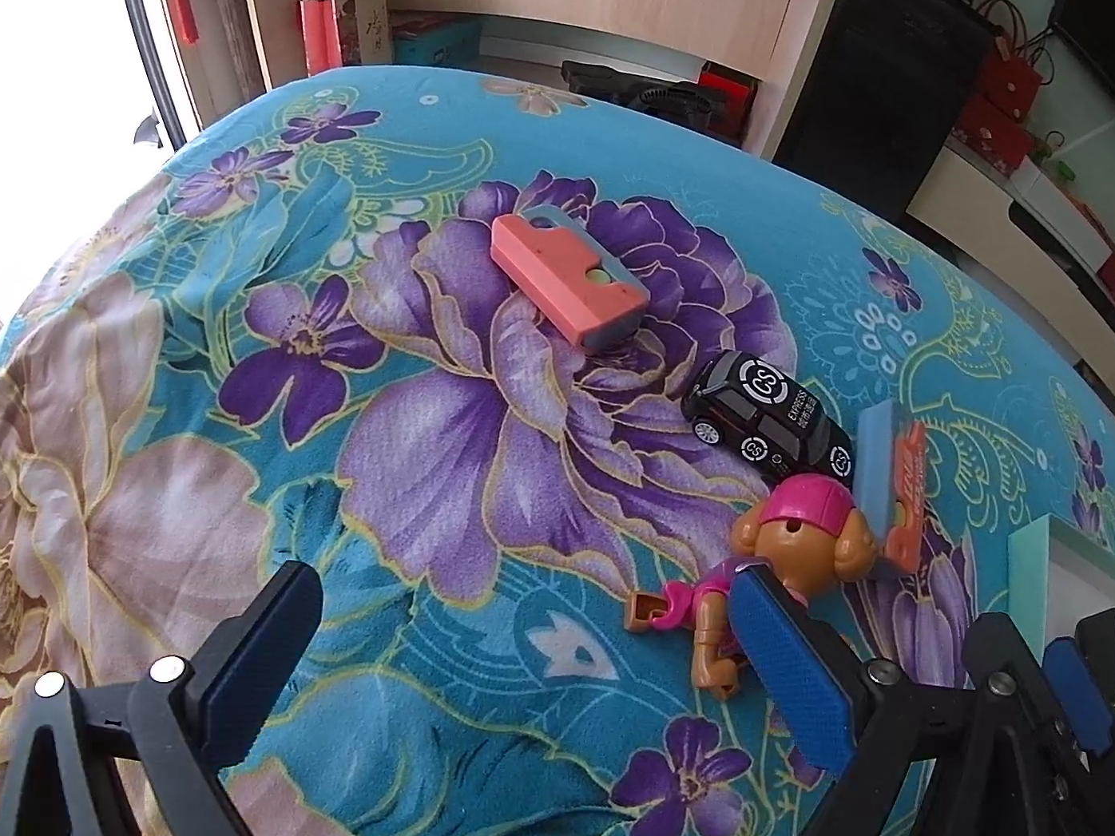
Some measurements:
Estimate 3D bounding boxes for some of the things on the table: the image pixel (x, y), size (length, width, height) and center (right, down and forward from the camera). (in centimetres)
- orange and blue toy: [587, 294], [7.1, 3.8, 1.6], [0.3, -5.6, 19.2] cm

